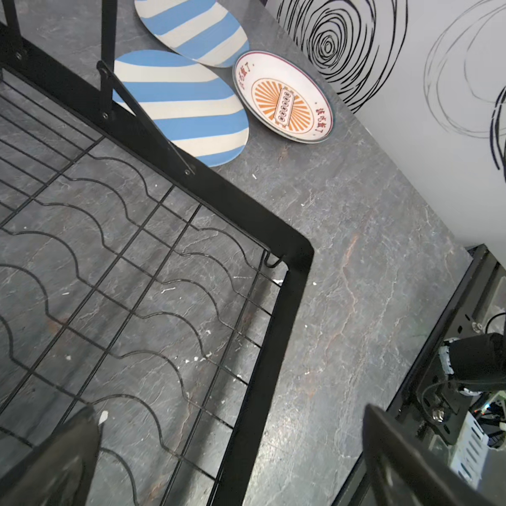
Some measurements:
Could you estimate how far the dish rack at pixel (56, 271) is from the fingertips of the gripper (mm)? Roughly is fine. Say it as you would aloud.
=> Two hundred twenty-four millimetres.
